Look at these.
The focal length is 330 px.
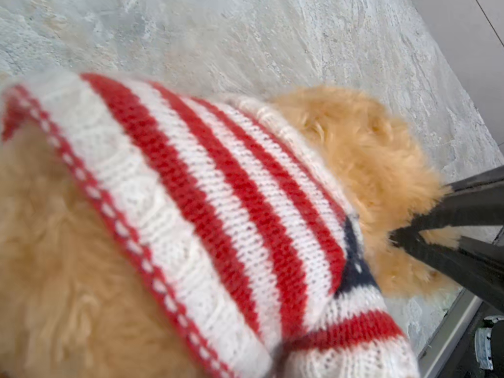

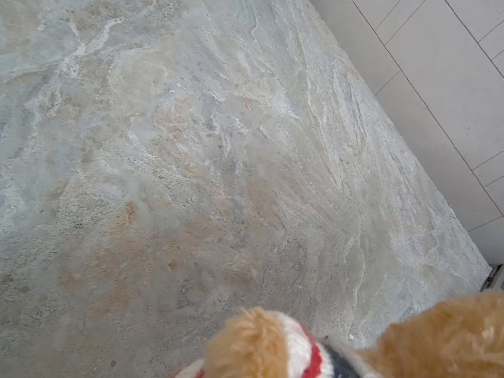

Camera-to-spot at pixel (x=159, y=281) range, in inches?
Approximately 11.5 inches.
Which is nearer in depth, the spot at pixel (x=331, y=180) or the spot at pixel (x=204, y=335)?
The spot at pixel (x=204, y=335) is closer to the camera.
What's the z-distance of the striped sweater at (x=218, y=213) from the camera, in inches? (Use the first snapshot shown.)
Close to 3.7 inches.
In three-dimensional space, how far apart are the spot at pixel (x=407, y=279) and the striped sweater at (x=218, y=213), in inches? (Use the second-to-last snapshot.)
Approximately 4.5 inches.
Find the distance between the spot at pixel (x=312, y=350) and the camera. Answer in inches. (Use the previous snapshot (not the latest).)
Depth: 3.5 inches.
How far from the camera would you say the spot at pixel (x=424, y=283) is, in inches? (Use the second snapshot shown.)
Depth: 18.4 inches.
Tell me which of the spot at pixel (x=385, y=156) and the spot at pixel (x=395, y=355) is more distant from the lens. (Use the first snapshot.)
The more distant is the spot at pixel (x=385, y=156).
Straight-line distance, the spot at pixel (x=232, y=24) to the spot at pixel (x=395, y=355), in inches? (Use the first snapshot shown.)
They're about 11.4 inches apart.
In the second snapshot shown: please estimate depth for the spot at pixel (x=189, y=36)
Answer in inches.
Close to 18.6 inches.
